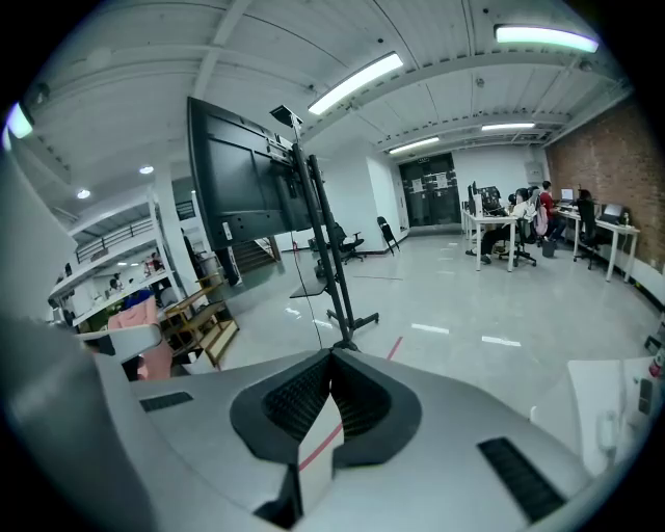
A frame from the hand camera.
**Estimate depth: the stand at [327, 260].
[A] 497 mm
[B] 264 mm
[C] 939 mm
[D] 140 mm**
C

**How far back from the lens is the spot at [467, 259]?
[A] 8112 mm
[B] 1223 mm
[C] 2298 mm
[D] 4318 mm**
C

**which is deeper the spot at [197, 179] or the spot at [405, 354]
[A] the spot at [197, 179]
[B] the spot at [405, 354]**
B

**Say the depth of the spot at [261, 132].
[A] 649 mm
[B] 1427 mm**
A

